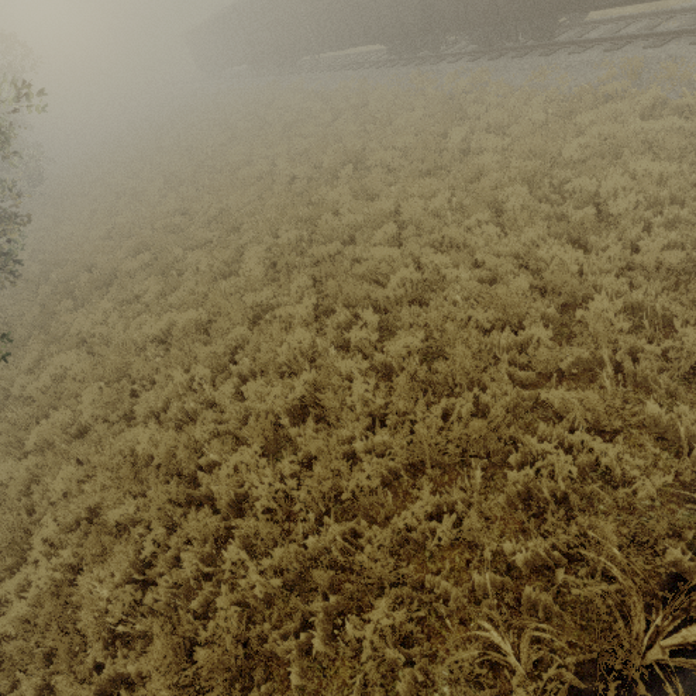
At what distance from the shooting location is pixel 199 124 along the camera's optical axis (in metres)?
27.3

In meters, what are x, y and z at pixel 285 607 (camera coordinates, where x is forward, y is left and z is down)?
(5.07, 0.71, 2.79)

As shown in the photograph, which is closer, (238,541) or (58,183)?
(238,541)

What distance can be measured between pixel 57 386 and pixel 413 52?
1805cm

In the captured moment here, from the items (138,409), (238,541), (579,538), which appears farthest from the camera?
(138,409)

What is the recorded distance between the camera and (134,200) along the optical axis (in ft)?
61.3

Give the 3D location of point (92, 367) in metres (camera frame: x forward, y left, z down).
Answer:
(8.95, 5.31, 0.38)

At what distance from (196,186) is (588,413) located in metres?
17.0

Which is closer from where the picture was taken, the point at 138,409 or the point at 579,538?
the point at 579,538

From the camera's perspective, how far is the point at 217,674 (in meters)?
4.55

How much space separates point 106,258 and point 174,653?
12817 millimetres

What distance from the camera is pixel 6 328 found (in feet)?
41.2

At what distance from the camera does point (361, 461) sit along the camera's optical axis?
5973 mm

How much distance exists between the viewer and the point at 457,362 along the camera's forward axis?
599 cm

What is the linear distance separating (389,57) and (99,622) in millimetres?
24088

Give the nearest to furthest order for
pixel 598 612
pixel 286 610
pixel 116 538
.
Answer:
pixel 598 612
pixel 286 610
pixel 116 538

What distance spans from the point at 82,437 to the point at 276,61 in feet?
95.4

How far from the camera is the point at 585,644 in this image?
4.16m

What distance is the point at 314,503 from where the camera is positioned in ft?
18.4

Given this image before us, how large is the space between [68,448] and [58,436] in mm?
904

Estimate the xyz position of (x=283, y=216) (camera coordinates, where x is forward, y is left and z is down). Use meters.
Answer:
(11.41, 1.70, -3.46)

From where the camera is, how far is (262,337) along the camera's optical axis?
7986 millimetres
